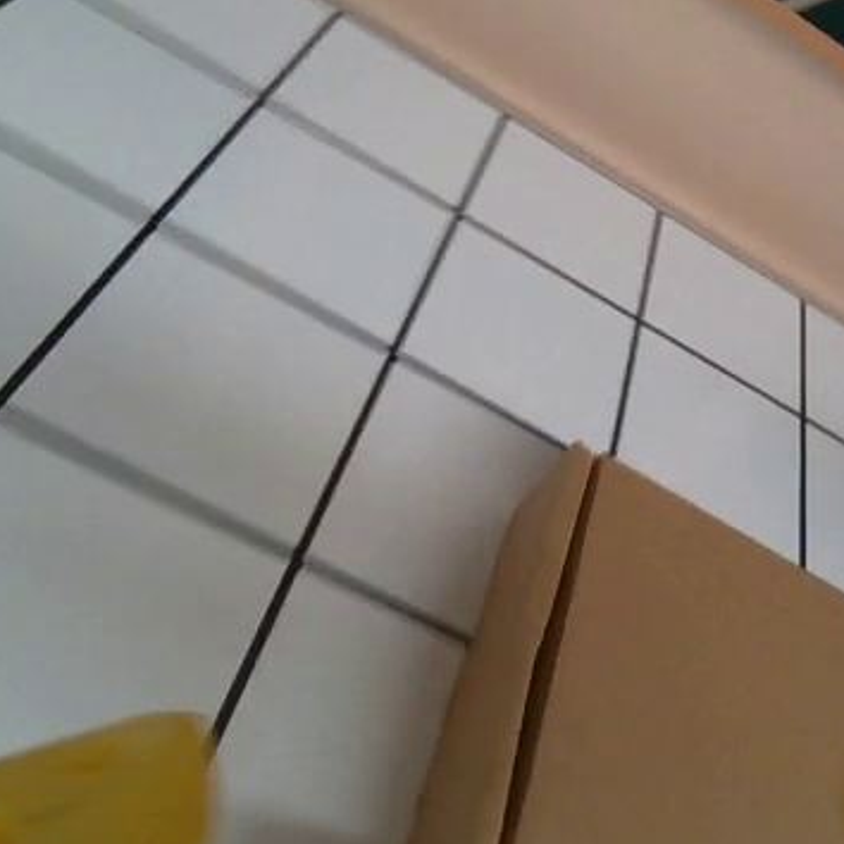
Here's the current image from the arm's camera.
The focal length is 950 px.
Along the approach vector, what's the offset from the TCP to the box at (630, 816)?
That'd be 11.0 cm.

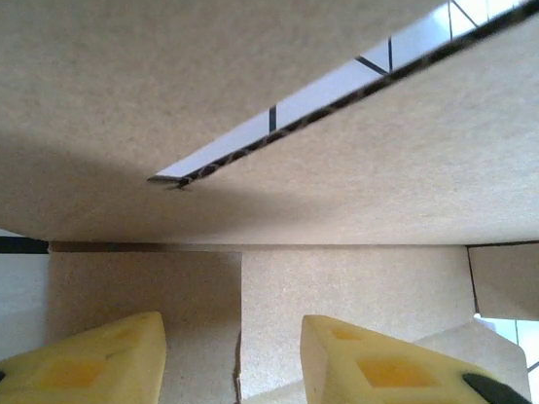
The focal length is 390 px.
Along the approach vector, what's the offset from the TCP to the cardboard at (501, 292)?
That'd be 12.4 cm.

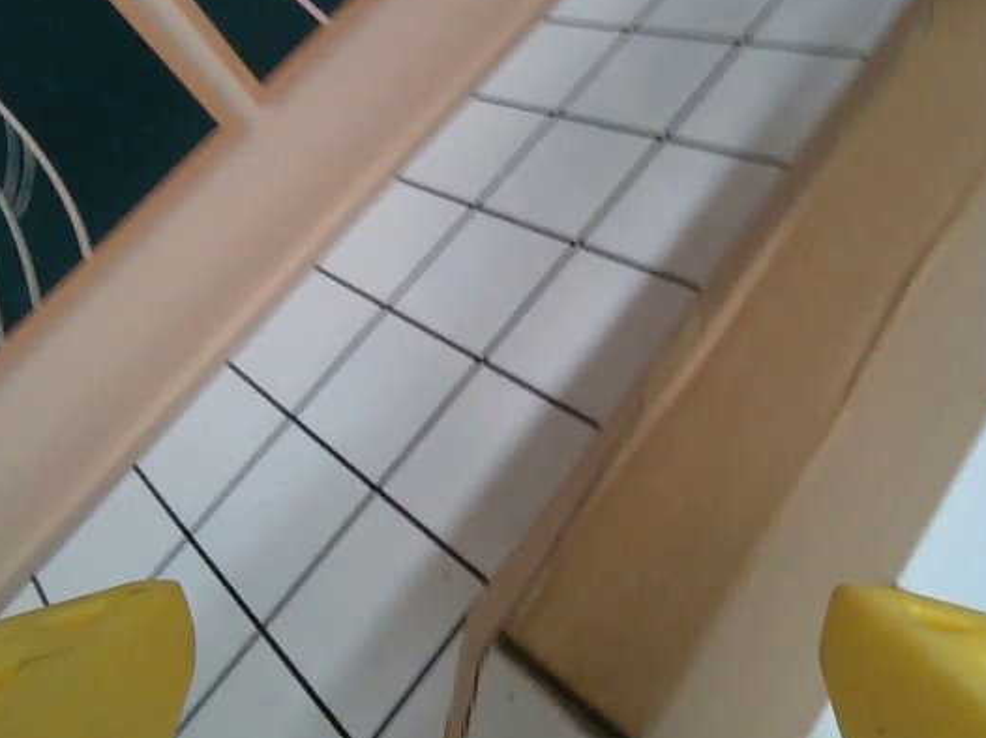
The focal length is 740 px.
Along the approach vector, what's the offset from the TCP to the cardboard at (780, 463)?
That'd be 8.2 cm.

